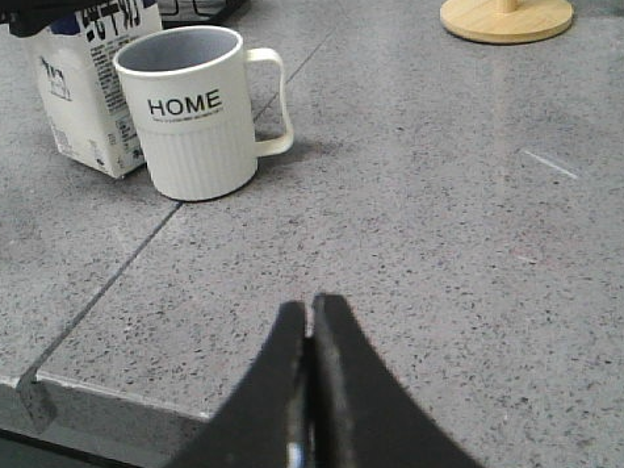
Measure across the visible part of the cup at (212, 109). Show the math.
Real span: about 11.5 cm
Edges: (186, 27), (238, 187)
Span in pixels = sqrt((238 - 186)^2 + (187 - 27)^2) = 168 px
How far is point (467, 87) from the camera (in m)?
0.54
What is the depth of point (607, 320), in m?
0.31
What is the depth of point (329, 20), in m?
0.72
